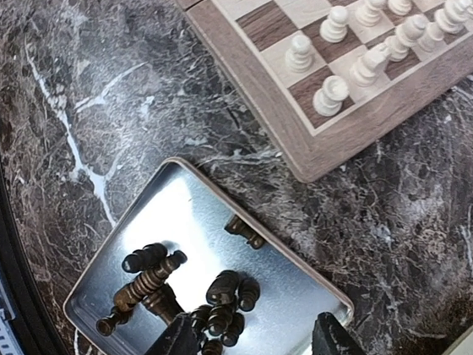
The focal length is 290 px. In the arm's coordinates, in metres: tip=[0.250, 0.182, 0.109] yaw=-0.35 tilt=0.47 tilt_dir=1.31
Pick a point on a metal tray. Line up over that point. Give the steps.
Metal tray: pixel (181, 211)
Where the gripper would land: (261, 260)
Error right in the image ≈ -0.056 m
Error up in the image ≈ 0.033 m
Image right, in the arm's axes = (cos(yaw), sin(yaw)) = (cos(-0.35), sin(-0.35)) = (0.939, -0.343)
Image up, in the arm's axes = (-sin(yaw), cos(yaw)) = (0.343, 0.939)
Move = error right · image right + error up · image up = -0.056 · (0.939, -0.343) + 0.033 · (0.343, 0.939) = (-0.041, 0.050) m
Goal = tip + move = (0.250, 0.182) + (-0.041, 0.050) = (0.209, 0.232) m
Distance to move = √((-0.041)² + 0.050²) = 0.065 m
Lined up before moving (within 0.02 m)? 0.065 ≥ 0.02, so no
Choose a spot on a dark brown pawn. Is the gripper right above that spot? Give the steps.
Dark brown pawn: pixel (248, 289)
Where the gripper would land: (261, 260)
Error right in the image ≈ -0.008 m
Error up in the image ≈ -0.018 m
Image right, in the arm's axes = (cos(yaw), sin(yaw)) = (cos(-0.35), sin(-0.35)) = (0.939, -0.343)
Image up, in the arm's axes = (-sin(yaw), cos(yaw)) = (0.343, 0.939)
Move = error right · image right + error up · image up = -0.008 · (0.939, -0.343) + (-0.018) · (0.343, 0.939) = (-0.014, -0.014) m
Goal = tip + move = (0.250, 0.182) + (-0.014, -0.014) = (0.236, 0.168) m
Distance to move = √((-0.014)² + (-0.014)²) = 0.01980 m
Lined up (within 0.02 m)? 0.01980 < 0.02, so yes
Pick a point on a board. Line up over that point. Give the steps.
Board: pixel (247, 19)
Where the gripper would land: (261, 260)
Error right in the image ≈ -0.007 m
Error up in the image ≈ 0.159 m
Image right, in the arm's axes = (cos(yaw), sin(yaw)) = (cos(-0.35), sin(-0.35)) = (0.939, -0.343)
Image up, in the arm's axes = (-sin(yaw), cos(yaw)) = (0.343, 0.939)
Move = error right · image right + error up · image up = -0.007 · (0.939, -0.343) + 0.159 · (0.343, 0.939) = (0.048, 0.152) m
Goal = tip + move = (0.250, 0.182) + (0.048, 0.152) = (0.298, 0.334) m
Distance to move = √(0.048² + 0.152²) = 0.159 m
Lined up before moving (within 0.02 m)? 0.159 ≥ 0.02, so no
